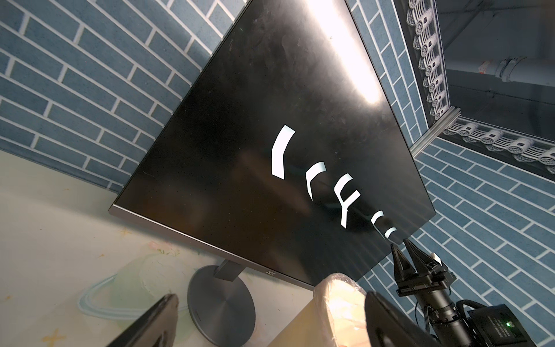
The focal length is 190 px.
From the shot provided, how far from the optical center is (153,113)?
47.2cm

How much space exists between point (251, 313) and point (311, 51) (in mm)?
559

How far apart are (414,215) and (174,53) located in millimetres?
661

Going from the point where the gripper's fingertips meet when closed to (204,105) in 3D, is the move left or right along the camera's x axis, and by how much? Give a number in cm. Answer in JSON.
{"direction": "left", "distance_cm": 7.7}

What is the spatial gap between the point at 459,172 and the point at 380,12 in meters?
0.596

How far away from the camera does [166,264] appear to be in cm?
46.5

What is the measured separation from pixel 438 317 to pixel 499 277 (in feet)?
1.341

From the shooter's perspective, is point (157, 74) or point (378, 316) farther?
point (157, 74)

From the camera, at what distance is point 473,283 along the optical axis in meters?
0.593

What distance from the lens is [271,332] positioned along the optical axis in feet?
1.757

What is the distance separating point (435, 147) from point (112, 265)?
1.113 metres

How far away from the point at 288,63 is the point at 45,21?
0.457 meters

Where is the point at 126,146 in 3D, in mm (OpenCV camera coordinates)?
(-366, -93, 490)

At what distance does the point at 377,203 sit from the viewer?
0.406 meters

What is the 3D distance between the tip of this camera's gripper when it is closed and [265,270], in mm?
336

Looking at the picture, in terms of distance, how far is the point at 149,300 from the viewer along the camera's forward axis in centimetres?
38.4

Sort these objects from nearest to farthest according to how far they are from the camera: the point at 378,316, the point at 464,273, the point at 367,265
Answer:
1. the point at 378,316
2. the point at 367,265
3. the point at 464,273

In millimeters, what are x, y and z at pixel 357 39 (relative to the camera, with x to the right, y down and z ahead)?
(104, -164, 233)

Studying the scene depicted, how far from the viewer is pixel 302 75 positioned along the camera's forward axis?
0.775 ft

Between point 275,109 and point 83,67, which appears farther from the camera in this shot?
point 83,67

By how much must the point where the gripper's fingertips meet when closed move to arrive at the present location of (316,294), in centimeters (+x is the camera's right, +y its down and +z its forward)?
(5.9, 8.4, 15.9)

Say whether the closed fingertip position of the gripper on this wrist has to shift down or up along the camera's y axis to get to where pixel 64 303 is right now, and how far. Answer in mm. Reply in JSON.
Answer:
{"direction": "down", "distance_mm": 122}

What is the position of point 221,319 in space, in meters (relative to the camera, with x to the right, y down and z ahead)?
(-0.115, 0.288, 0.445)

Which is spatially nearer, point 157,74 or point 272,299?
point 157,74

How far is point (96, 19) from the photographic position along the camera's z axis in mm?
362

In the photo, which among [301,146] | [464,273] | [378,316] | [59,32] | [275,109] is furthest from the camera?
[464,273]

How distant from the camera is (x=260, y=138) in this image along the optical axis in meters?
0.262
